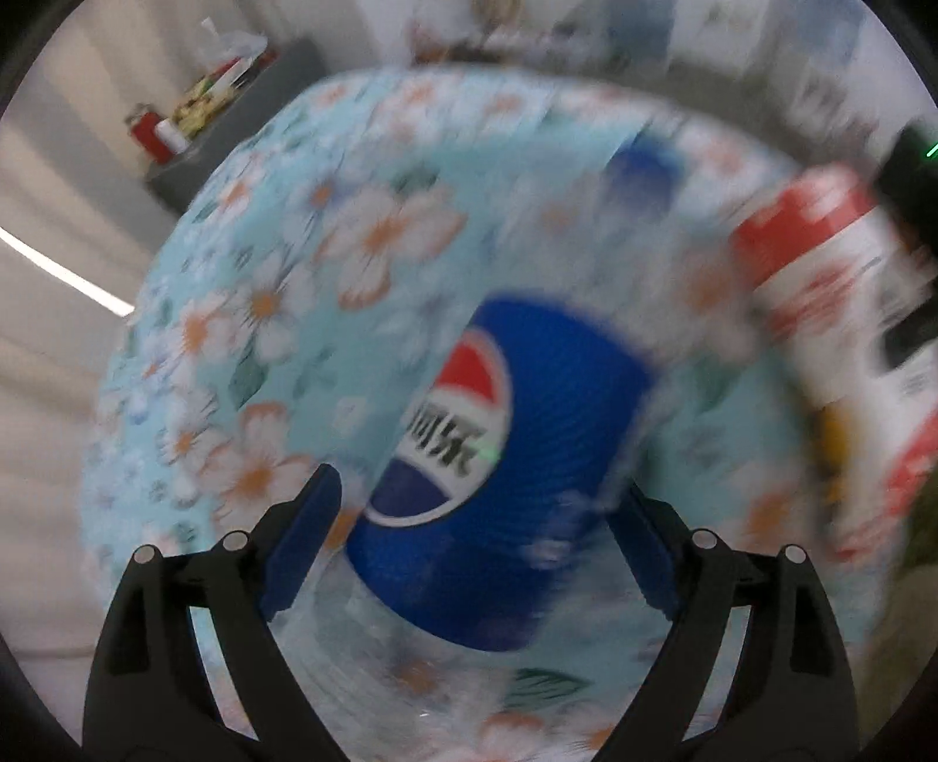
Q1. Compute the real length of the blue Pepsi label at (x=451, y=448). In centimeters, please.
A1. 4.1 centimeters

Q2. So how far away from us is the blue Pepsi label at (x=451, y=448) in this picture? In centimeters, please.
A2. 7.1 centimeters

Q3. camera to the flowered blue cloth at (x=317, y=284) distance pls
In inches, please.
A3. 6.2 inches

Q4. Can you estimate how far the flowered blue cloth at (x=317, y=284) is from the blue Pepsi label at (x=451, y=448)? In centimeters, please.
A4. 12.3 centimeters

